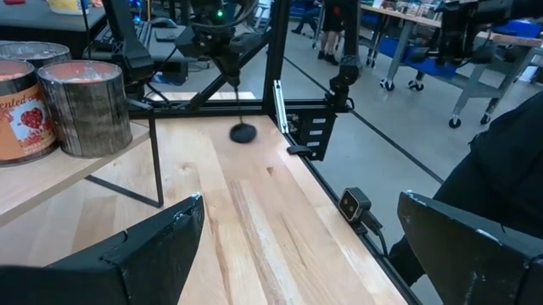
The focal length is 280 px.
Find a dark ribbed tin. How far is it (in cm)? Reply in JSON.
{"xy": [81, 83], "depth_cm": 26.7}
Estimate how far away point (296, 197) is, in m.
0.524
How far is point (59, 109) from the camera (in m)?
0.276
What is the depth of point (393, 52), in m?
4.502
